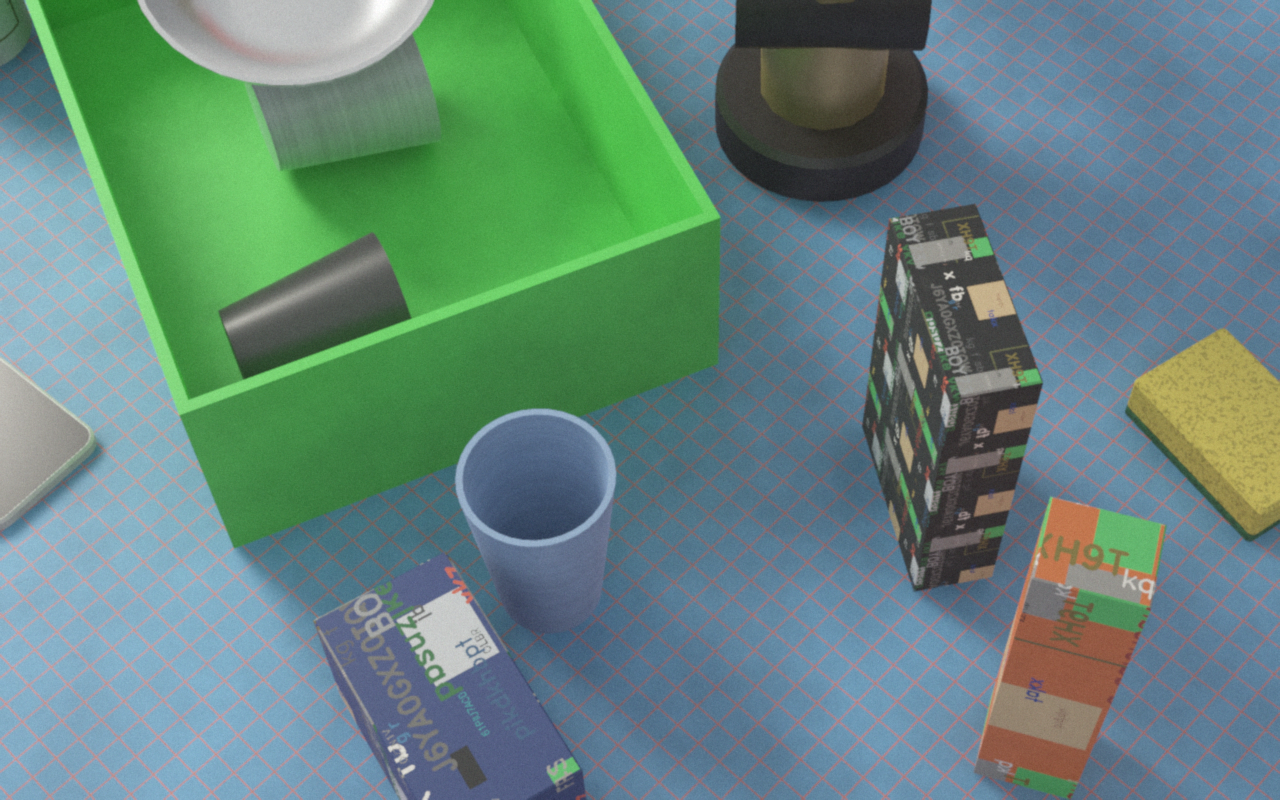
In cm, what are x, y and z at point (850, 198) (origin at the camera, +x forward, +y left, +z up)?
(105.6, -11.4, 10.9)

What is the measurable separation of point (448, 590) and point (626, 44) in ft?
1.337

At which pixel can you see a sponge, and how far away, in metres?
(1217, 427), 0.941 metres

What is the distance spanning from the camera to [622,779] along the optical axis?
0.881m

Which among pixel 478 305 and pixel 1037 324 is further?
pixel 1037 324

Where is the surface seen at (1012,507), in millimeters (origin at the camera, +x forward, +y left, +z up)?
(953, -182, -52)

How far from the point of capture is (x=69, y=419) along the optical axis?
3.233 ft

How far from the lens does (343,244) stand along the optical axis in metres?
1.049

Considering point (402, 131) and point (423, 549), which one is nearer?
point (423, 549)

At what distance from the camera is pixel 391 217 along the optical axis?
3.472 ft

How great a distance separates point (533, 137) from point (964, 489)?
359mm

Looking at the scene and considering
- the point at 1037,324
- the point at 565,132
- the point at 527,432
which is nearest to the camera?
the point at 527,432

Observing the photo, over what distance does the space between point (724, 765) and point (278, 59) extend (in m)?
0.429

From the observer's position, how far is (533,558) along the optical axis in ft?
2.761

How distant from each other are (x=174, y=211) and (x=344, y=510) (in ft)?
0.710

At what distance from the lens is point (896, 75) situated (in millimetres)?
1063

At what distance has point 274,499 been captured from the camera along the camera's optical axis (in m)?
0.933

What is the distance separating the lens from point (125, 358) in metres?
1.015
